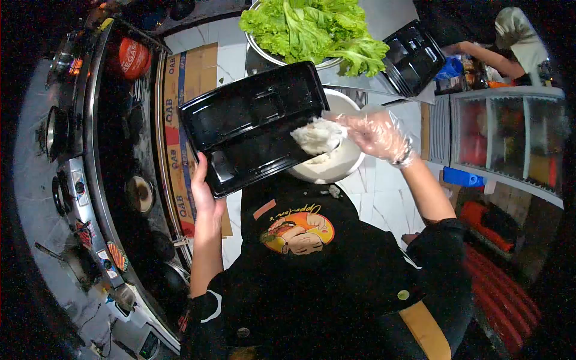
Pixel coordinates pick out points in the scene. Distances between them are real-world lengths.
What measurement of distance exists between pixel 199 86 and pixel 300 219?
1279 mm

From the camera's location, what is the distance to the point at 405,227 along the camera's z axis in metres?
1.429

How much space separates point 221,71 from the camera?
1081 millimetres

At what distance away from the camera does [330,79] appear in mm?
458

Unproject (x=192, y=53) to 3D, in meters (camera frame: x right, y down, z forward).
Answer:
(-0.770, -0.946, 0.984)

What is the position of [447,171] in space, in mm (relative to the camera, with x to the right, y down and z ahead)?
(1396, -70, 1262)

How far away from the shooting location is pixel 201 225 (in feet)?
0.971

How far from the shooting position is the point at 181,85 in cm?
105.1

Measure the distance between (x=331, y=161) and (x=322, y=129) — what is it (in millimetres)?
437

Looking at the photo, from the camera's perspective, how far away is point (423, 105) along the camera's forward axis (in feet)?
3.893

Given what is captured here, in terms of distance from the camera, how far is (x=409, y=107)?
4.072ft

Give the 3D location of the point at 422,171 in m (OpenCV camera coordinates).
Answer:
(0.227, -0.014, 0.272)

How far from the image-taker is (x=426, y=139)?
49.29 inches

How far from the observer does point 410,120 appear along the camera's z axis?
50.02 inches
